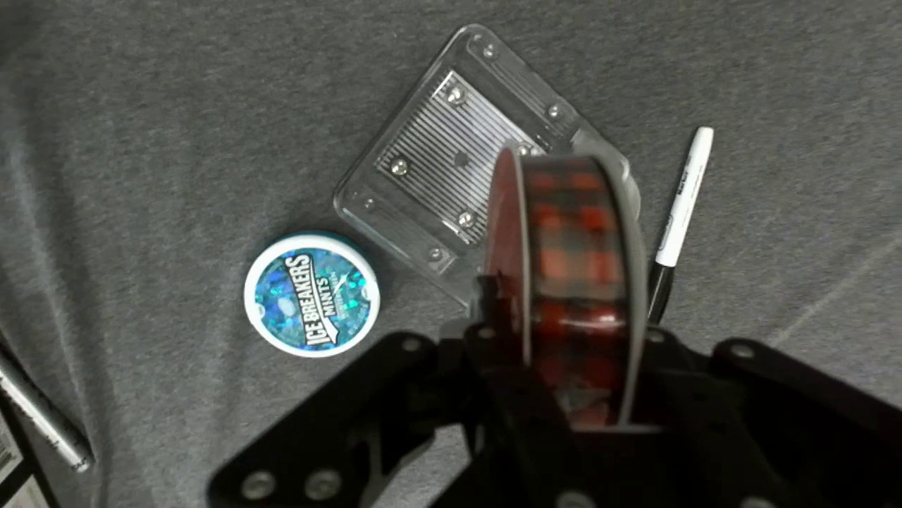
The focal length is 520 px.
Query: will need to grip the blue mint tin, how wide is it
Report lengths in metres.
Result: 0.076 m
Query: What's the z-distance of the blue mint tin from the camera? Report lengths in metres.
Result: 0.300 m
